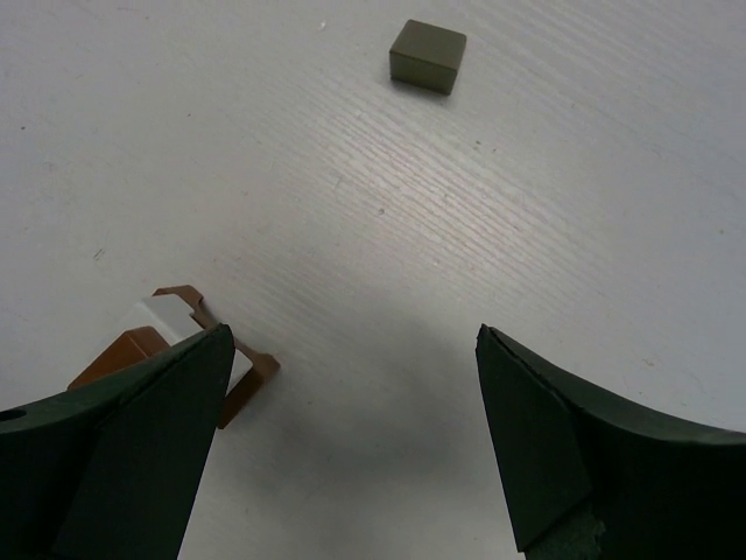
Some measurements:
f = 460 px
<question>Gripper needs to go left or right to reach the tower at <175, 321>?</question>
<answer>Left, that's it.</answer>
